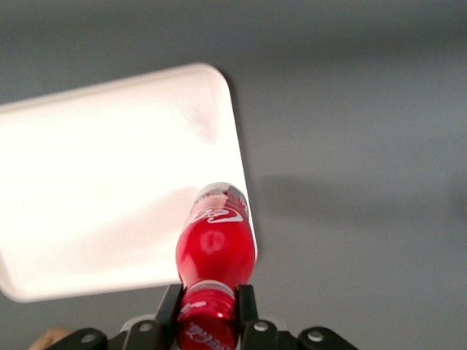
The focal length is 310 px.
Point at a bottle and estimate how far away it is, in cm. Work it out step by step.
Position in the image: (216, 257)
Endpoints: (179, 272), (251, 272)
Apparent size = 251 − 179 = 72 px
True size ≈ 4.2 cm
Depth = focal length × true size ÷ apparent size = 310 × 4.2 ÷ 72 = 18.1 cm
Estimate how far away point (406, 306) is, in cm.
43.2
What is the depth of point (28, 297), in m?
0.46
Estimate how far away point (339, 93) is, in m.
0.37
